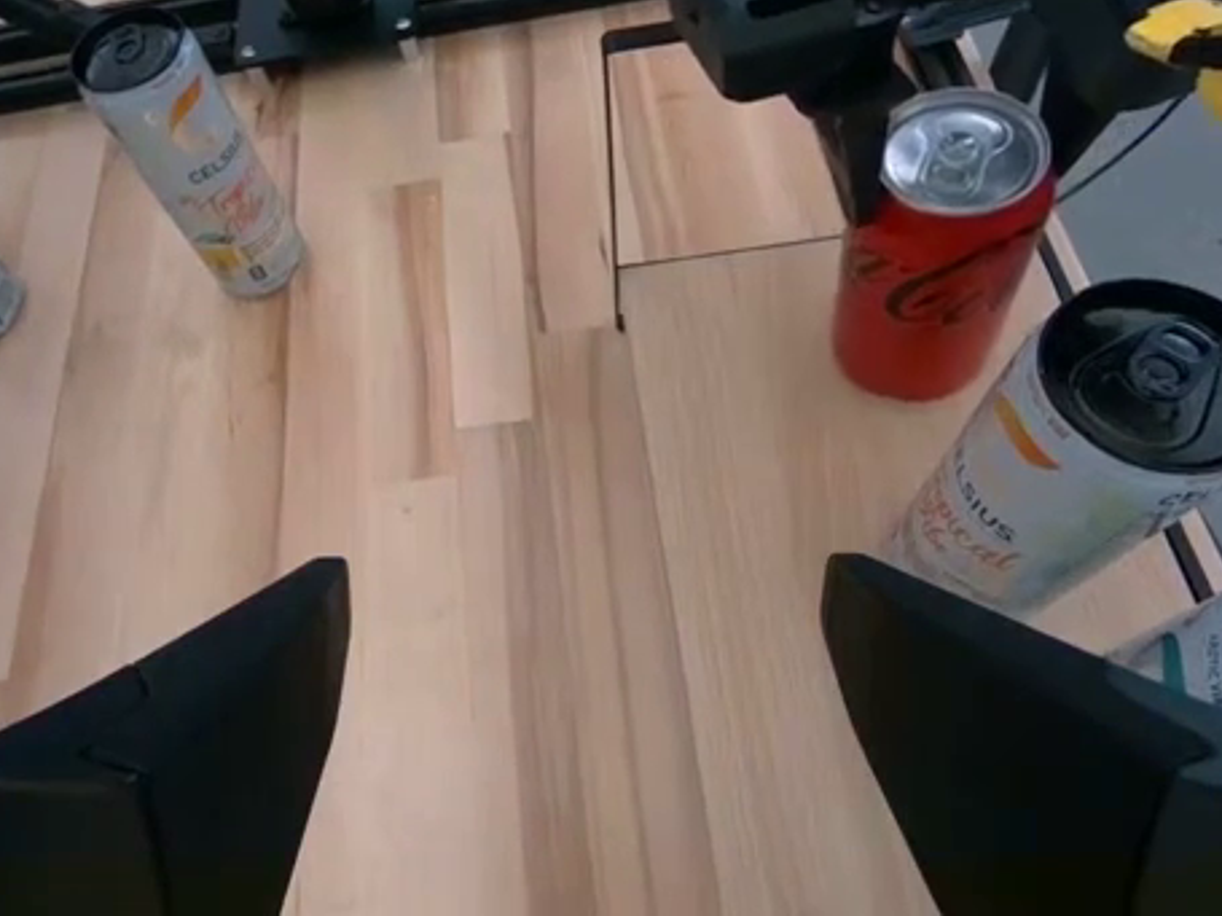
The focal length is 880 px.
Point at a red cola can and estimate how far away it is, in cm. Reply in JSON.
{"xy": [935, 261], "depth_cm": 29.1}
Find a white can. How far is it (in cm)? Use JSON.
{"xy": [1132, 409], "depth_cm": 21.2}
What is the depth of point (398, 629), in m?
0.416
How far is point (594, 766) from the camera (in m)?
0.378
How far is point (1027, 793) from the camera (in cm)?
7.0
